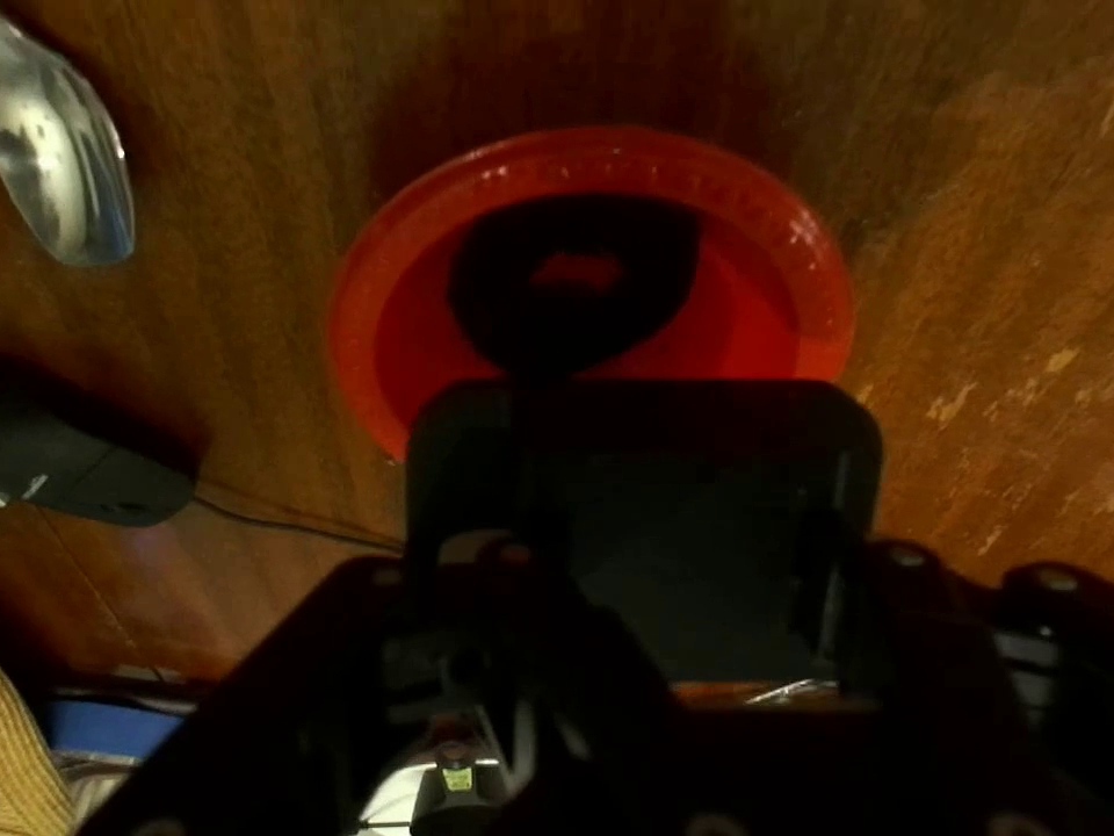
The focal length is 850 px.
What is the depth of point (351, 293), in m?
0.237
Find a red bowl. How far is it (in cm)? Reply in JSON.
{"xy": [762, 323], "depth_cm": 27.3}
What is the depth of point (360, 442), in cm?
36.1
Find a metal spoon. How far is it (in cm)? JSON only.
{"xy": [45, 120], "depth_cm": 23.5}
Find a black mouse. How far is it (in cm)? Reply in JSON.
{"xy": [45, 442], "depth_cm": 32.4}
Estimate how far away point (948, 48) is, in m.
0.224
